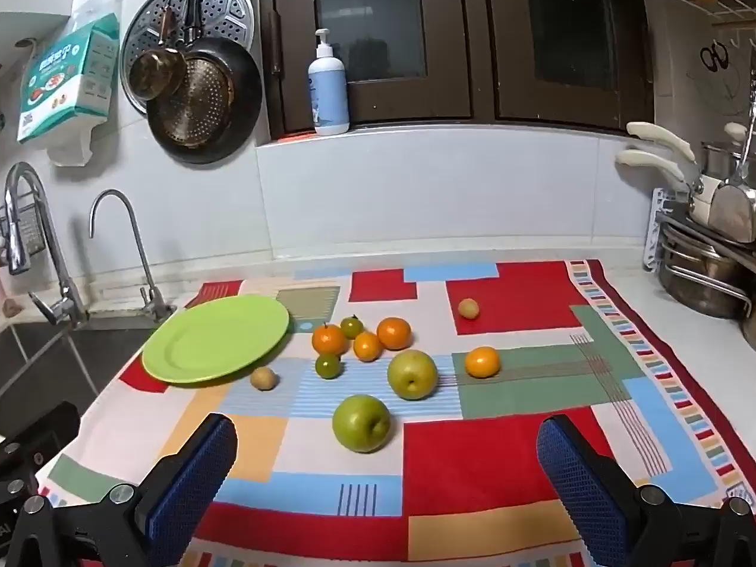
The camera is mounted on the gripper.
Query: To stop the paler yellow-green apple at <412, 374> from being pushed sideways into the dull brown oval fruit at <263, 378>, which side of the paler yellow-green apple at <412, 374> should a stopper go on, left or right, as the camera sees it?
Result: left
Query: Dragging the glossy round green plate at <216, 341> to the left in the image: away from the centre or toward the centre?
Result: away from the centre
